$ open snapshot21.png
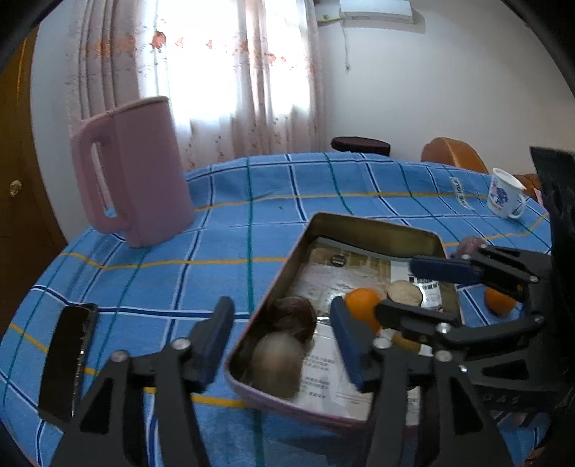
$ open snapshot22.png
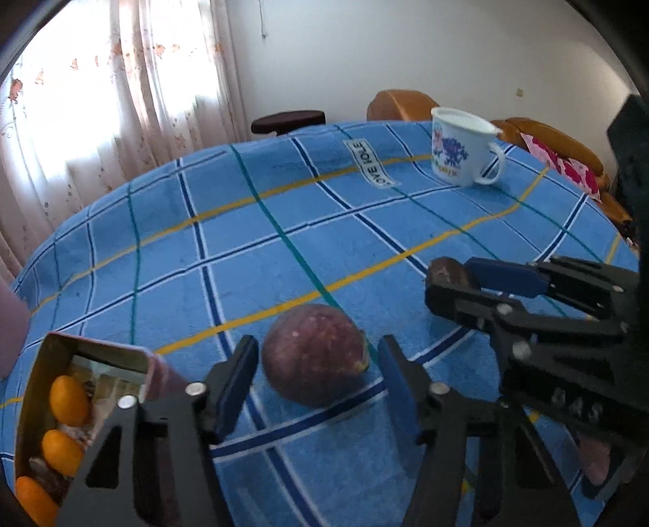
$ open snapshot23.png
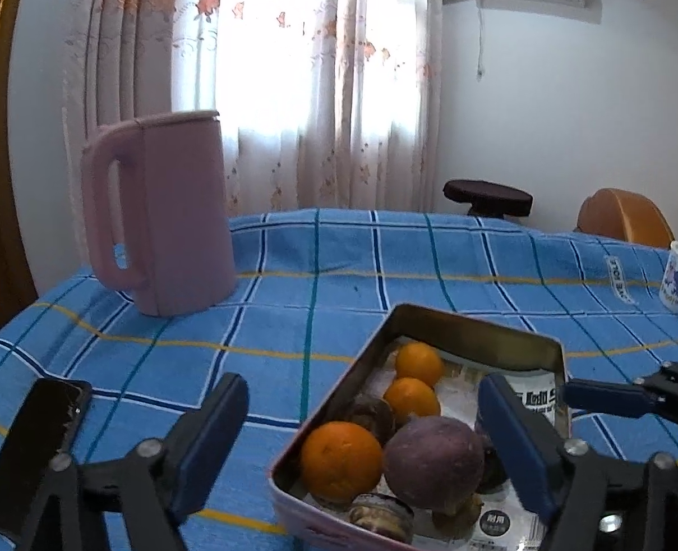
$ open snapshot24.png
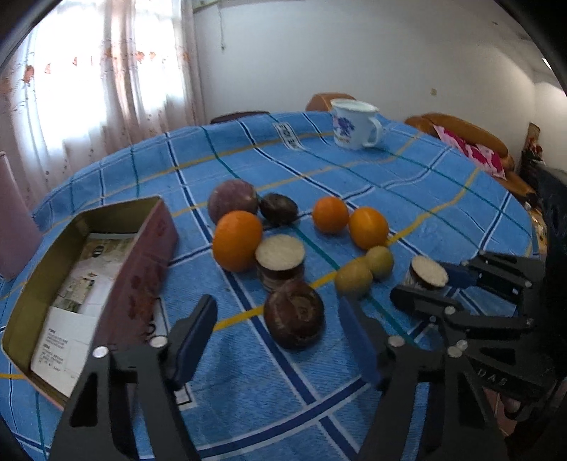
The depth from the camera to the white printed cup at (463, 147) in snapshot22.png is 24 centimetres.
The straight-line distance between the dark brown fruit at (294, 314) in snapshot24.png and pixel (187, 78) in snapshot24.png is 240 centimetres.
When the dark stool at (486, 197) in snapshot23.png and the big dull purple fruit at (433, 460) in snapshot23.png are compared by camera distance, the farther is the dark stool.
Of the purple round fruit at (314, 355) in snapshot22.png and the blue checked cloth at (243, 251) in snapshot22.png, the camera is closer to the purple round fruit.
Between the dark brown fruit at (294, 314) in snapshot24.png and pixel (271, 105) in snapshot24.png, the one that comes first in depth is the dark brown fruit at (294, 314) in snapshot24.png.
